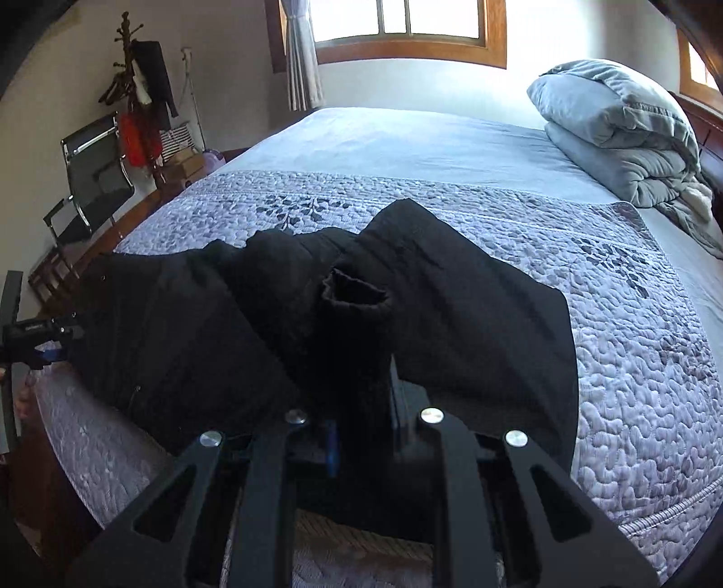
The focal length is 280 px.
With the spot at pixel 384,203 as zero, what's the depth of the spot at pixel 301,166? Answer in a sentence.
From the camera, the spot at pixel 301,166 is more distant than the spot at pixel 384,203 by 21 cm.
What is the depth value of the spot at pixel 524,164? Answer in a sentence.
The depth at the spot at pixel 524,164 is 67 cm.
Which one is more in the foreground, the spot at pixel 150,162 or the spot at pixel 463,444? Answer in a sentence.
Between the spot at pixel 150,162 and the spot at pixel 463,444, the one that comes first in depth is the spot at pixel 463,444.
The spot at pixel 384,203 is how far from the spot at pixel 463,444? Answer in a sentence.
The distance from the spot at pixel 463,444 to the spot at pixel 384,203 is 48 cm.
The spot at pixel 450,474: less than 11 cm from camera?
Yes
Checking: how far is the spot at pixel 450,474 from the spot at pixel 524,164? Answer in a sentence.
Going straight from the spot at pixel 450,474 to the spot at pixel 524,164 covers 89 cm.
